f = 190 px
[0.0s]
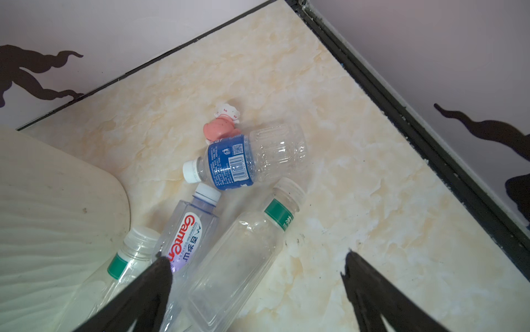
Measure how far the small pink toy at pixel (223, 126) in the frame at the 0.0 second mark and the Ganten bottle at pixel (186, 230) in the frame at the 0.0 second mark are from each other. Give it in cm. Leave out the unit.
14.0

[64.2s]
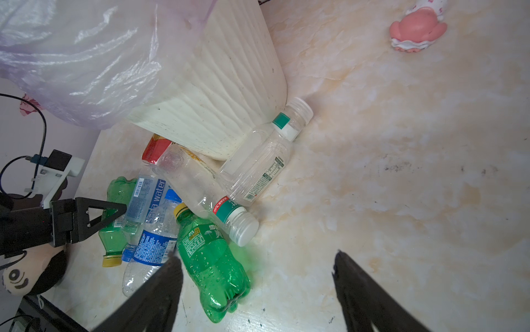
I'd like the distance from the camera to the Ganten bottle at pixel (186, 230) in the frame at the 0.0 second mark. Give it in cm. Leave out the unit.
21.5

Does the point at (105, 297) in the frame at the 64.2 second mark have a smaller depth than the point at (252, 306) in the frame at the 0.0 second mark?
nope

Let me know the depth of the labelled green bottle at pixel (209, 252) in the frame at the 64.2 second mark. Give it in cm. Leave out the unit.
24.8

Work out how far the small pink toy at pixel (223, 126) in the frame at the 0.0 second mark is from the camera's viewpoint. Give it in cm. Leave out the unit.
27.6

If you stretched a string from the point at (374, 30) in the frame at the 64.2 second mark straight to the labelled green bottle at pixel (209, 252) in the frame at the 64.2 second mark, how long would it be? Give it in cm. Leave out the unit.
40.3

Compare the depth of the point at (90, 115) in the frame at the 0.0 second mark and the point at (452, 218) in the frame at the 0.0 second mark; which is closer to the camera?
point at (452, 218) in the frame at the 0.0 second mark

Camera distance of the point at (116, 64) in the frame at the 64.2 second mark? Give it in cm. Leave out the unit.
13.7

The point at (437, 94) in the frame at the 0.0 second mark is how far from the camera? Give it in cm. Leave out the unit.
27.5

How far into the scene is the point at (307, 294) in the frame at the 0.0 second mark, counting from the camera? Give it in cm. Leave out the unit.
21.6

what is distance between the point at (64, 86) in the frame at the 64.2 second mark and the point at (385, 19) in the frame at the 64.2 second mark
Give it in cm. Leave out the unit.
41.5

